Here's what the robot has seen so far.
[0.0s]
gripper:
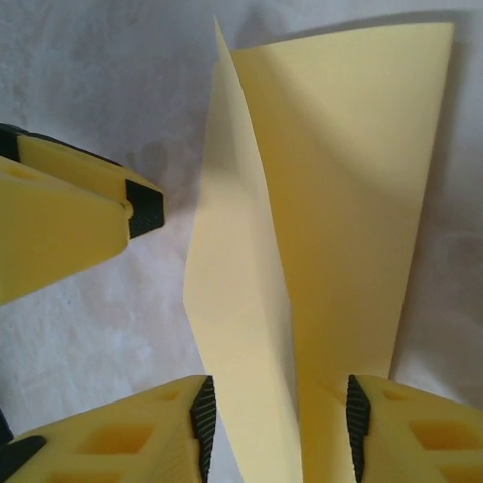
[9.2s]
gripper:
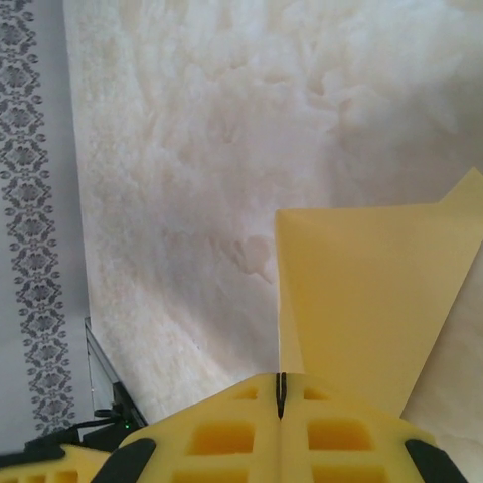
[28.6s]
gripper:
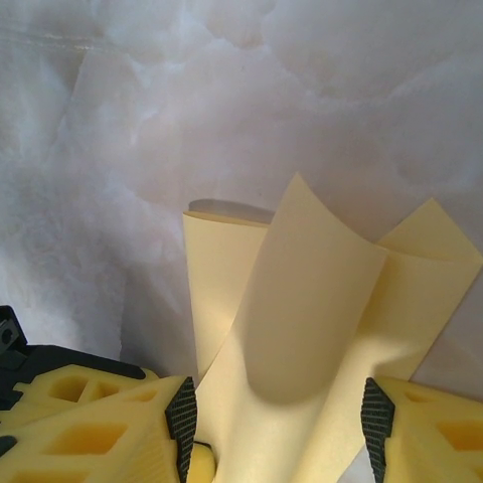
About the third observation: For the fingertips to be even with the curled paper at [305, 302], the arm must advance 11 mm.
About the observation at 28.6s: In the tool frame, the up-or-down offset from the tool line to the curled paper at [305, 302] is 19 mm up.
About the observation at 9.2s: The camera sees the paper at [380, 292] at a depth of 149 mm.
